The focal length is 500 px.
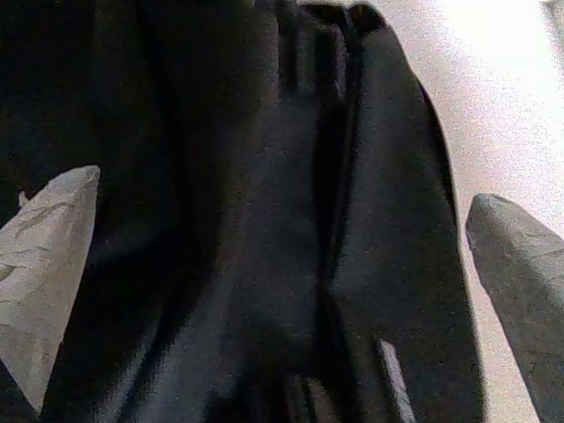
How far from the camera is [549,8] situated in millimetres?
680

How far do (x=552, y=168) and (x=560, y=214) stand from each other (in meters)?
0.055

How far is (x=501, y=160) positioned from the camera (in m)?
0.500

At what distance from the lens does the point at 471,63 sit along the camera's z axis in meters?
0.528

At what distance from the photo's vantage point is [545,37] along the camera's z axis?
0.644 metres

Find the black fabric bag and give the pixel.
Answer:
(241, 241)

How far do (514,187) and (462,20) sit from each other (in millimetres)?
186

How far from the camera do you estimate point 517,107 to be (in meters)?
0.555

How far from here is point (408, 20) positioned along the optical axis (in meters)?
0.482

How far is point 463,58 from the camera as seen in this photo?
1.714 feet

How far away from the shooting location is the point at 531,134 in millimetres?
552

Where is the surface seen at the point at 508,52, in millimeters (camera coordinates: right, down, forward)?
(252, -177, 584)

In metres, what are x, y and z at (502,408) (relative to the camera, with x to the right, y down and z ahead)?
(0.157, 0.142, 0.370)
